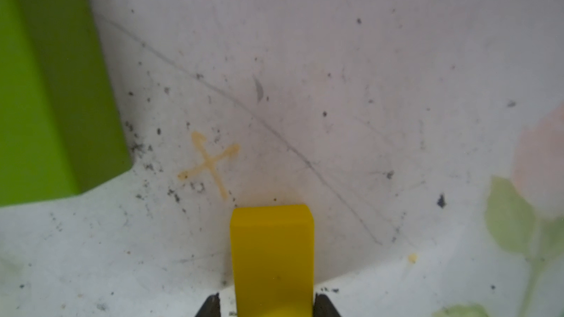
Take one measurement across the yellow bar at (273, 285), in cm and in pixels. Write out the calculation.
True size ≈ 2.9 cm
Opposite edges: (235, 287), (313, 283)
Size in the image = √((313 − 235)² + (287 − 283)²) = 78 px
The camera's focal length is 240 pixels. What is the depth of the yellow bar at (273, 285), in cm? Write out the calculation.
Distance from the camera = focal length × true size / size in the image = 240 × 2.9 / 78 = 8.9 cm
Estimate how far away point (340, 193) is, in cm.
9.6
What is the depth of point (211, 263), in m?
0.102
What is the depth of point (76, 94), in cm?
6.7
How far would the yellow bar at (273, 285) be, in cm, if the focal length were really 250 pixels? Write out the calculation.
Distance from the camera = focal length × true size / size in the image = 250 × 2.9 / 78 = 9.3 cm
